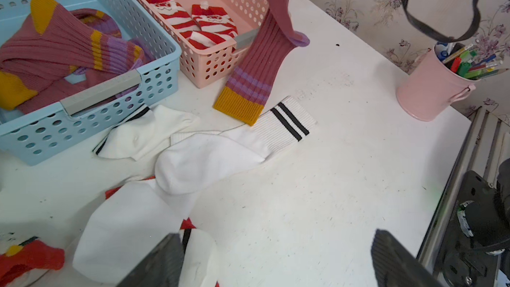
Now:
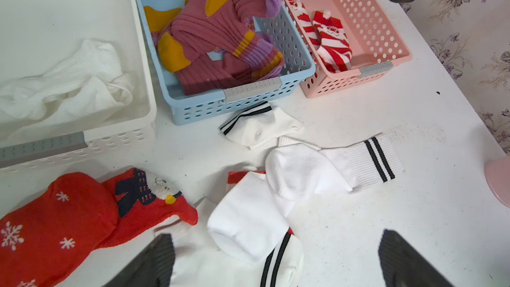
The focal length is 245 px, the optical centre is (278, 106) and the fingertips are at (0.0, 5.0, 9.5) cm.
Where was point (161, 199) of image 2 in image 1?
out of view
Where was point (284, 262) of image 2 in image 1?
[187, 262]
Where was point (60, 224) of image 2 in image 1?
out of view
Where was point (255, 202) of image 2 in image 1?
[135, 210]
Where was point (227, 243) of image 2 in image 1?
[107, 272]
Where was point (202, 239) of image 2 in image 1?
[76, 282]
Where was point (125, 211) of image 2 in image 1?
out of view
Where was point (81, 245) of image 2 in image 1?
out of view
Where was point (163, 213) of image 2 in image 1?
[4, 270]
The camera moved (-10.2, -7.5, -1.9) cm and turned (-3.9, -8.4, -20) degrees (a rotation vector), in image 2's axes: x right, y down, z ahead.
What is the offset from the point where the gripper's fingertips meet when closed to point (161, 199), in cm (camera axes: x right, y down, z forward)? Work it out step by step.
In image 1: out of view, so can't triangulate
Depth ≈ 26.7 cm
Right of the camera ≈ -12.8 cm
Down from the camera ≈ 9.5 cm
From the fingertips = (right, down, depth) - fingertips = (-12.8, 9.5, 26.7) - (0.0, 5.0, 9.5) = (-12.8, 4.5, 17.2) cm
Between the fingers? no
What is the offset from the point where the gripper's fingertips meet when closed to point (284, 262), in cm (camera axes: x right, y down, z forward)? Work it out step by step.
In image 1: (187, 262)
Lens distortion: small
With the camera's turn undone = (187, 262) rotated by (3.9, 8.4, 20) degrees = (188, 202)
Shift in x = 188 - 284 = -96 px
Pixels from centre = 188 - 278 = -90 px
Depth = (focal length * move right - pixels from centre * move ahead) / shift = (245 * (-10.2) - (-90) * (-1.9)) / (-96) = (-2499 - 171) / (-96) = -2670 / (-96) = 27.8 cm
Right of the camera ≈ 0.7 cm
Down from the camera ≈ 16.7 cm
From the fingertips = (right, down, depth) - fingertips = (0.7, 16.7, 27.8) - (0.0, 5.0, 9.5) = (0.7, 11.7, 18.3) cm
Between the fingers? no
